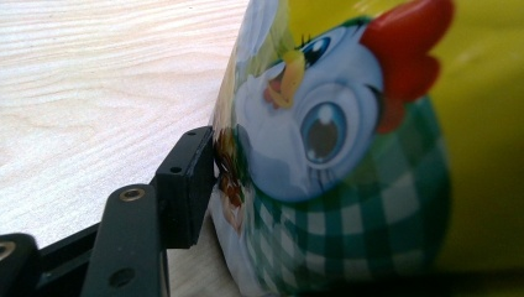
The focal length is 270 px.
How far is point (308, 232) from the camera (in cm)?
5.8
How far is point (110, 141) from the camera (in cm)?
11.9
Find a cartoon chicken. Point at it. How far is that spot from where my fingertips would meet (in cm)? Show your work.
Where the fingertips would meet: pixel (285, 153), depth ≈ 11.2 cm
Cartoon chicken: pixel (339, 146), depth ≈ 5.1 cm
Forward = object depth − fingertip depth = 5.1 − 11.2 = -6.1 cm
Right of the fingertips ≈ 0.5 cm
Down from the fingertips ≈ -0.2 cm
Total distance = √(forward² + right² + down²) = √((-6.1)² + 0.5² + (-0.2)²) = 6.1 cm
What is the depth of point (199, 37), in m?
0.18
